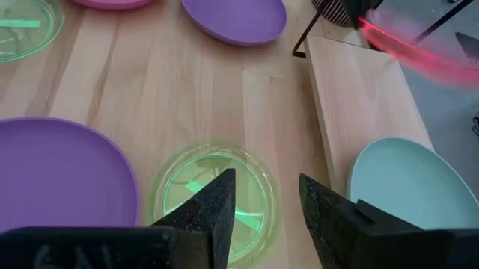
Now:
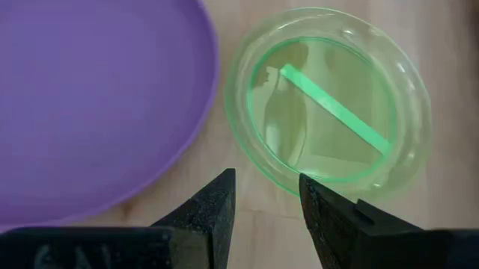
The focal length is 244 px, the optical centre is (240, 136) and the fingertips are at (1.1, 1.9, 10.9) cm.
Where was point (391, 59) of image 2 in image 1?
[259, 170]
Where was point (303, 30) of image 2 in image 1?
[199, 154]
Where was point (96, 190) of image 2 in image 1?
out of view
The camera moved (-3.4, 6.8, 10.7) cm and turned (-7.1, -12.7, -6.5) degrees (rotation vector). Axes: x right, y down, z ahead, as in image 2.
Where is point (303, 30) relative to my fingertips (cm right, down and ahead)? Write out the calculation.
In image 1: (199, 154)
Lens distortion: small
Without the rotation = (199, 154) rotated by (7.1, 12.7, 6.5) degrees = (253, 122)
Disparity in y = 122 - 30 = 92 px
Pixels from centre = 122 - 136 = -14 px
Depth = (focal length * move down - pixels from centre * move ahead) / disparity = (244 * 6.8 - (-14) * 10.7) / 92 = (1659.2 - (-149.8)) / 92 = 1809 / 92 = 19.7 cm
Right of the camera = (x - centre x) * depth / focal length = (303 - 240) * 19.7 / 244 = 5.1 cm
Down from the camera = (y - centre y) * depth / focal length = (30 - 136) * 19.7 / 244 = -8.6 cm
From the fingertips = (right, down, depth) - fingertips = (5.1, -8.6, 19.7) - (1.1, 1.9, 10.9) = (4.0, -10.5, 8.8) cm
If I closed now, would that point be between the fingertips? no
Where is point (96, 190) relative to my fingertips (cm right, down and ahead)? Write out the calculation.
In image 1: out of view, so can't triangulate
Depth by eye ~ 13.3 cm
Right of the camera = (x - centre x) * depth / focal length = (96 - 240) * 13.3 / 244 = -7.8 cm
Down from the camera = (y - centre y) * depth / focal length = (190 - 136) * 13.3 / 244 = 2.9 cm
From the fingertips = (right, down, depth) - fingertips = (-7.8, 2.9, 13.3) - (1.1, 1.9, 10.9) = (-8.9, 1.0, 2.4) cm
If I closed now, would that point be between the fingertips? no
